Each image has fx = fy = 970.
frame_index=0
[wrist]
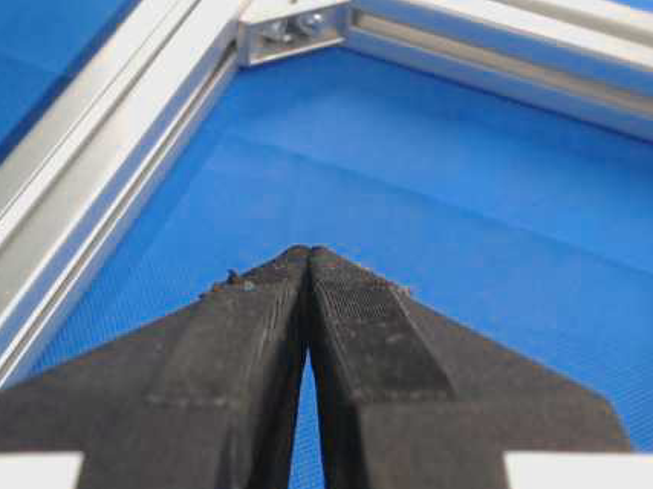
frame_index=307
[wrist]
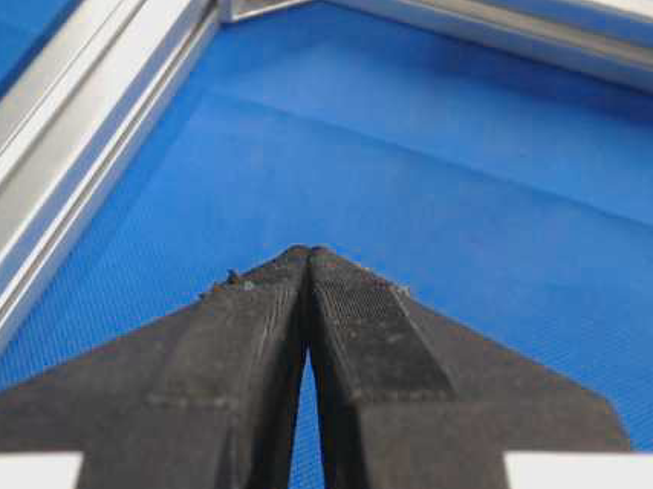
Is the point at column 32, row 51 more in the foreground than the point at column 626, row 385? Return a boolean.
False
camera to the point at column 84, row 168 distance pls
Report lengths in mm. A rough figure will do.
Approx. 258 millimeters.
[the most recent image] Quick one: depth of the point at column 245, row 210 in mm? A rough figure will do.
Approx. 271 millimeters.
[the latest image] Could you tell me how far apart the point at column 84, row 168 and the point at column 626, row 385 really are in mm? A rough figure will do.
Approx. 150 millimeters.
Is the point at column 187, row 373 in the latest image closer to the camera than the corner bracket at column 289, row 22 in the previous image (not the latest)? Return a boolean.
True
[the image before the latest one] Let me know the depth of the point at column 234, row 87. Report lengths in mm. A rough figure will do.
Approx. 317 millimeters.
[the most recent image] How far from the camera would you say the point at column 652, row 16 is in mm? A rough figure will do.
Approx. 292 millimeters.
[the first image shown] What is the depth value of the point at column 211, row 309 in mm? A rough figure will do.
Approx. 91 millimeters.
